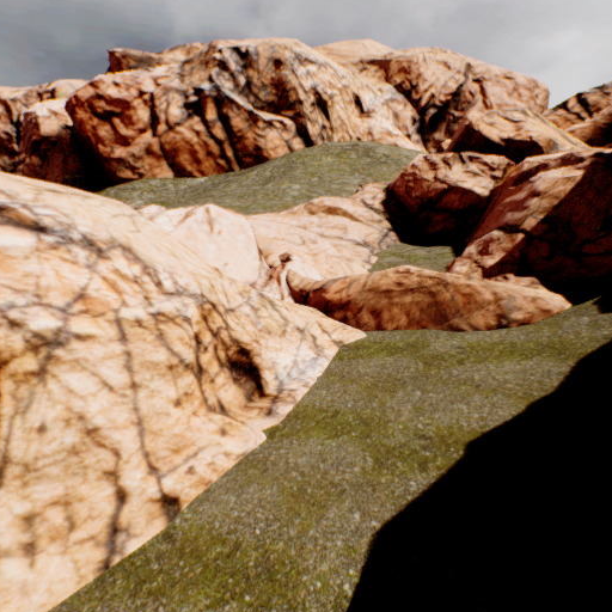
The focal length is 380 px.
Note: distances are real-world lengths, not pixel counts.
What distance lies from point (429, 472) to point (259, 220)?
1614 cm

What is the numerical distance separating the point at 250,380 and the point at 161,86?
147 ft

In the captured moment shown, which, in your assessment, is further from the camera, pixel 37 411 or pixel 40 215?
pixel 40 215

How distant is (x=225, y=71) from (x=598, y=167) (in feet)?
138

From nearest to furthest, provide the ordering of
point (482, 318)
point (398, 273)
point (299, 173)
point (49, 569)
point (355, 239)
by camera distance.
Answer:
point (49, 569), point (482, 318), point (398, 273), point (355, 239), point (299, 173)

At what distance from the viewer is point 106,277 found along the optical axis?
674 centimetres

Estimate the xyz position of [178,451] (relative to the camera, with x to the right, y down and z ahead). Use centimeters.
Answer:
(-214, 248, 667)

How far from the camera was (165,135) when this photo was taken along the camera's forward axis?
42671mm

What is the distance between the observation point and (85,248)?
22.3ft

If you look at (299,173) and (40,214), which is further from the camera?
(299,173)

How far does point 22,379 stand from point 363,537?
5096mm

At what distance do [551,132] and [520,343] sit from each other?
20.5 meters

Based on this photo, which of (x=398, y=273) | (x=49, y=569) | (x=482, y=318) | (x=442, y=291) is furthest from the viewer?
(x=398, y=273)

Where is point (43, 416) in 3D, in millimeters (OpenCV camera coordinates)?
(-3630, 1546, 5600)

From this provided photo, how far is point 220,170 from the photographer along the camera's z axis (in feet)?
144

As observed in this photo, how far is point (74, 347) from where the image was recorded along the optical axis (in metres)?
5.96

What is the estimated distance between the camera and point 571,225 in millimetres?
11752

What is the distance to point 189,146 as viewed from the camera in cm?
4295

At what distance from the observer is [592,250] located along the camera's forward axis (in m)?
10.7

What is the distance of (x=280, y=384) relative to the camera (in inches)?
351

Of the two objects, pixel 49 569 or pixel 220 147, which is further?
pixel 220 147

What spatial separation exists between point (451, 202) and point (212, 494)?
17.3 metres

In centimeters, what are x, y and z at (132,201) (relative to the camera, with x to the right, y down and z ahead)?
(-1652, -1001, 3820)
